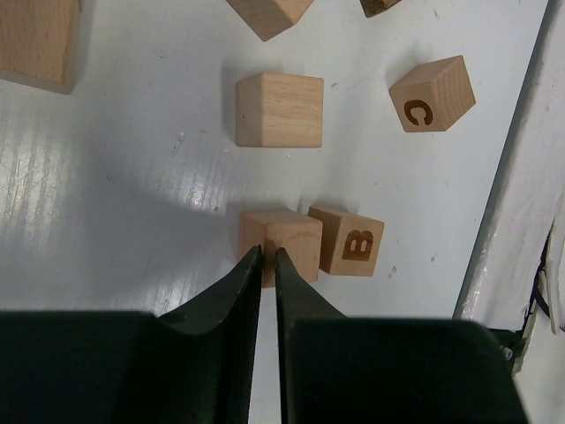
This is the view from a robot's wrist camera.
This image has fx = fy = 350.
The surface at (254,405) is how far from the camera? Answer: The estimated depth of the surface at (254,405) from the camera is 19.8 cm.
The surface at (64,102) — depth? Answer: Relative to the camera, the surface at (64,102) sits at a depth of 12.9 cm.
the depth at the surface at (345,12)? Answer: The z-distance from the camera to the surface at (345,12) is 17.9 cm.
i need the depth for the surface at (471,126) Answer: From the look of it, the surface at (471,126) is 24.4 cm from the camera.
Need to know the nearer one: the surface at (360,112) or the surface at (475,68). Answer: In this photo, of the surface at (360,112) and the surface at (475,68), the one closer to the camera is the surface at (360,112).
How far does the surface at (357,309) lie from the point of view of this shot? Answer: The surface at (357,309) has a depth from the camera of 22.3 cm.
